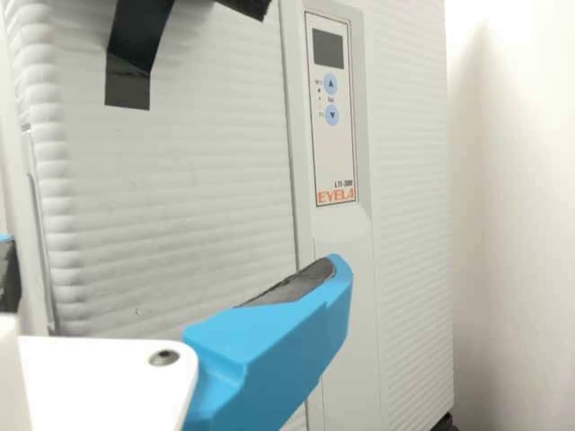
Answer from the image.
What's the depth to the ribbed door at (190,180)?
15.5 cm.
Would you say the surface at (143,237) is behind the surface at (277,55), depth-wise, from the camera's view? Return a boolean.
False
In this photo, does the surface at (114,228) lie less than 10 cm from the point the shot was taken from? Return a boolean.
False
What distance separates the surface at (141,332) from the ribbed door at (190,180)?
6.0 cm.
Q: distance between the surface at (180,270) and the surface at (114,228)?
2.9 cm.
Can you tell if the surface at (141,332) is closer to the camera than the surface at (270,65)? Return a boolean.
True
